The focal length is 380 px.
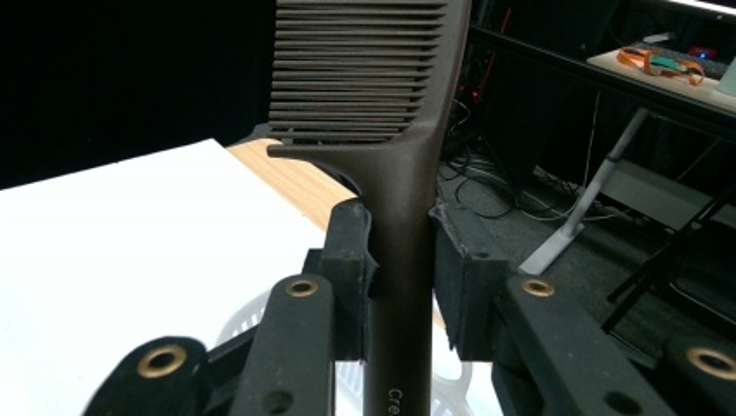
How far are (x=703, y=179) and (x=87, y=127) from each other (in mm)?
1732

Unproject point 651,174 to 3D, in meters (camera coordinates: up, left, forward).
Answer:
(0.112, -0.967, 1.272)

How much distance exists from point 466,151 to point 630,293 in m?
1.176

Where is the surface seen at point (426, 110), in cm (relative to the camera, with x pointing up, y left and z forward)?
(2.1, -1.3, 8.0)

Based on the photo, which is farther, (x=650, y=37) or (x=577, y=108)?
(x=577, y=108)

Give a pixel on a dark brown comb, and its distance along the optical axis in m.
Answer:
(382, 85), 0.081 m

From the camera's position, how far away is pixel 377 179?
82mm

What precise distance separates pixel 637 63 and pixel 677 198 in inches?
21.73

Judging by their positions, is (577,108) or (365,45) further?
(577,108)

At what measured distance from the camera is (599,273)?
139.8cm

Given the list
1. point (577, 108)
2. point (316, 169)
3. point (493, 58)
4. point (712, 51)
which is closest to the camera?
point (316, 169)

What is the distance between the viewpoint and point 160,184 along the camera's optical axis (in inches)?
16.61

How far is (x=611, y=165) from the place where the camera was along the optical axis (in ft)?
4.233

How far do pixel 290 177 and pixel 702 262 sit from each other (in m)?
0.934

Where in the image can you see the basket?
[243, 323]

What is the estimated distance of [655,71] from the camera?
2.839ft

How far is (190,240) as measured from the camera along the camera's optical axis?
1.196 ft

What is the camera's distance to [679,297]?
80.3 cm

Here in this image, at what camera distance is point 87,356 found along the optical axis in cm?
26.2
